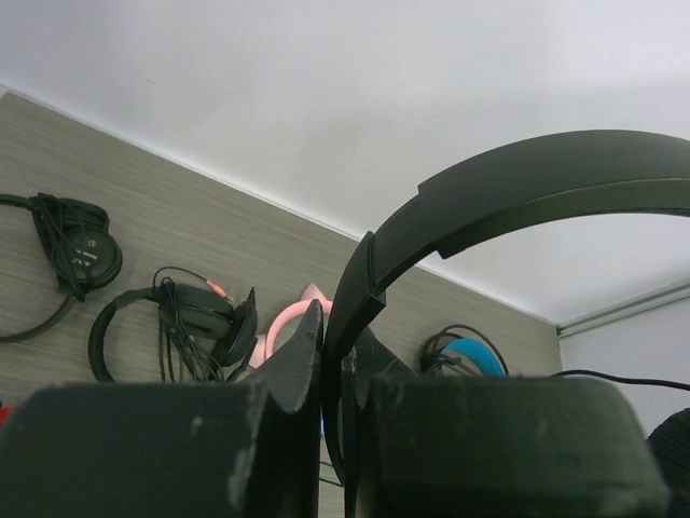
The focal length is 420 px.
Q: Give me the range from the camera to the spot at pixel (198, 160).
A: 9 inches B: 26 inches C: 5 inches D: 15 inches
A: B
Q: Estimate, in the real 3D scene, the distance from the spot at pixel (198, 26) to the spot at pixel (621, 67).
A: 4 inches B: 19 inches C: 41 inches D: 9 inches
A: B
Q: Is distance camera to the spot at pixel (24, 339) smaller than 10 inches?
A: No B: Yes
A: A
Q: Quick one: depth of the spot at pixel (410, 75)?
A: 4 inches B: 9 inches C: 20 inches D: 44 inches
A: C
